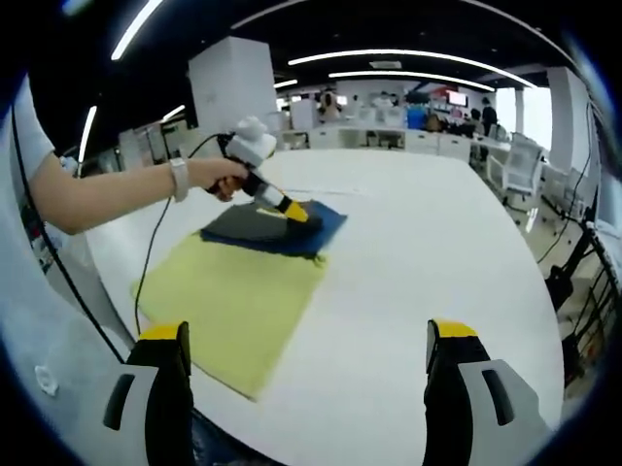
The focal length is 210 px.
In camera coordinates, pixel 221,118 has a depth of 2.675m.
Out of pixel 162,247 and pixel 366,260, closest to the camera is pixel 366,260.
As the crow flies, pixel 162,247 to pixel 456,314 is 0.644m.
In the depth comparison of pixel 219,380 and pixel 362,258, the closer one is pixel 219,380.
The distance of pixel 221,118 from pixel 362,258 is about 3.310m.
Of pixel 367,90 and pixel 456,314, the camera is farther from pixel 367,90.
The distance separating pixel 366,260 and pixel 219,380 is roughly 0.284m.
